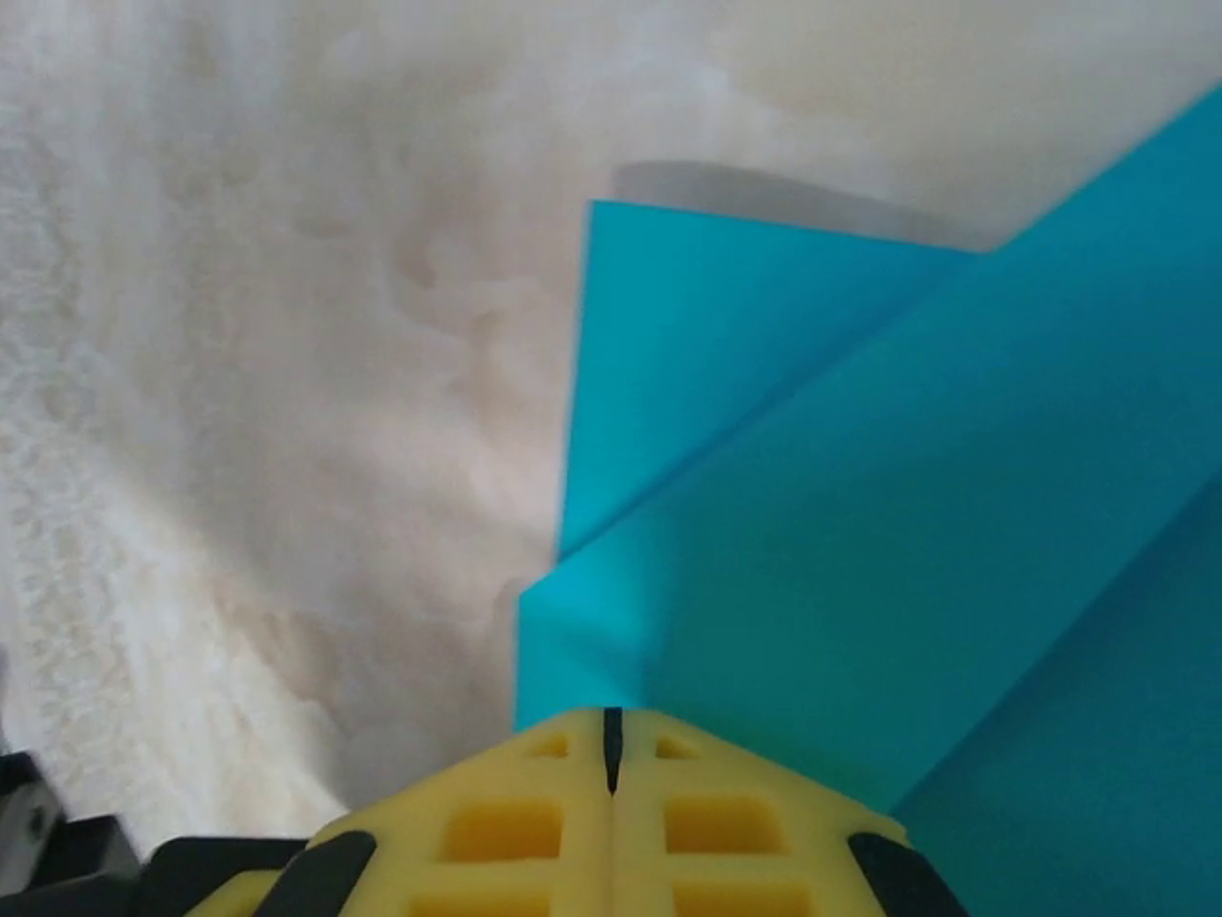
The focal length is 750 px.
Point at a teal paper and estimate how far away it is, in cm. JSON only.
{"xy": [842, 587], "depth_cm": 7.6}
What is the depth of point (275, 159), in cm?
15.8
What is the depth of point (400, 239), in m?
0.133
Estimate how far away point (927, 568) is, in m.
0.070
